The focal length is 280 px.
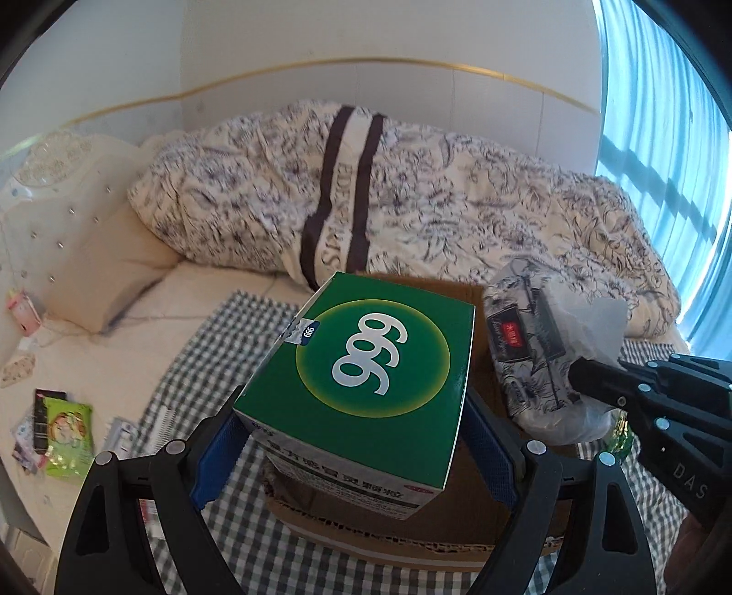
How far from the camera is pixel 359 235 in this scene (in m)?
0.528

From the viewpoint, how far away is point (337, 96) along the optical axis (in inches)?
36.31

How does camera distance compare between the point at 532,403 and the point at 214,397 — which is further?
the point at 214,397

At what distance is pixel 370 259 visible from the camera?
1.572ft

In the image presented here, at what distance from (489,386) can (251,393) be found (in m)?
0.363

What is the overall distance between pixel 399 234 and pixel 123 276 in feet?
2.146

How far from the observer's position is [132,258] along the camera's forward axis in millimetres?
544

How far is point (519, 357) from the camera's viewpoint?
0.145 meters

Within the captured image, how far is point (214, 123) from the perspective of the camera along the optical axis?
3.460 feet

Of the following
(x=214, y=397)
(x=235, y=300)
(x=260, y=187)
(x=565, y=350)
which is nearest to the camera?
(x=565, y=350)

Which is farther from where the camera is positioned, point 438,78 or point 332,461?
point 438,78

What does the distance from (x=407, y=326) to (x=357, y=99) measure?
1200 mm

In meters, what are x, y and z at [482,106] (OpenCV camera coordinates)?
(0.519, -0.843, 0.826)

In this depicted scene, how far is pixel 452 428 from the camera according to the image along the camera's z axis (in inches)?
3.20

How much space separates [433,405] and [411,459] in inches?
0.82

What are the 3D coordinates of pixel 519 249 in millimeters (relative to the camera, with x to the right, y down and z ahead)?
(338, -132, 499)

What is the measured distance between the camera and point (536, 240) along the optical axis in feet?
1.699
